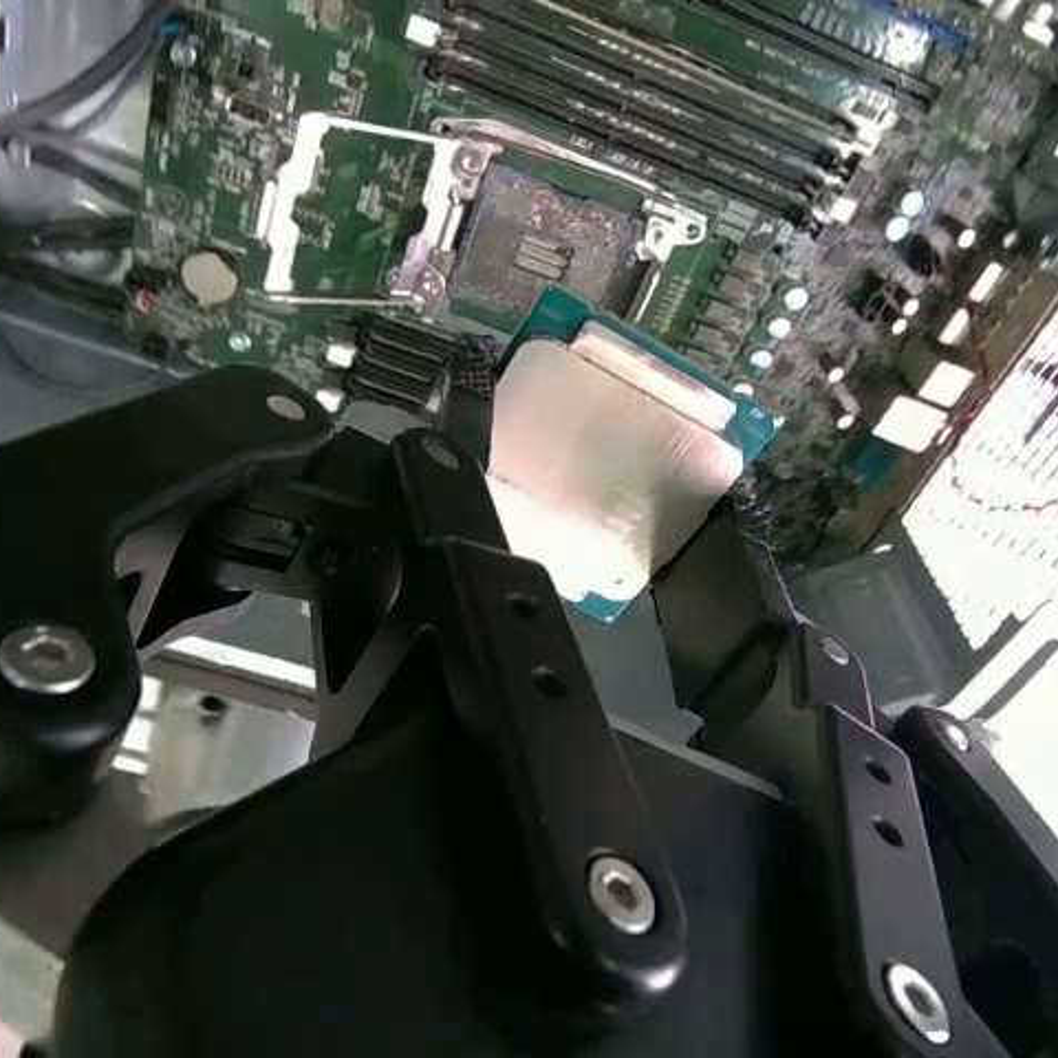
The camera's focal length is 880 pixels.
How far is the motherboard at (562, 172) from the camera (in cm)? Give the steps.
True size ≈ 28.7 cm
Endpoints: (172, 44), (955, 301)
Apparent size = √((955 - 172)² + (301 - 44)²) = 824 px
Depth = focal length · true size / apparent size = 880 · 28.7 / 824 = 30.7 cm
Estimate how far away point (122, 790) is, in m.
0.067
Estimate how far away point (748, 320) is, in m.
0.333
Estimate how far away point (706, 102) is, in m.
0.288
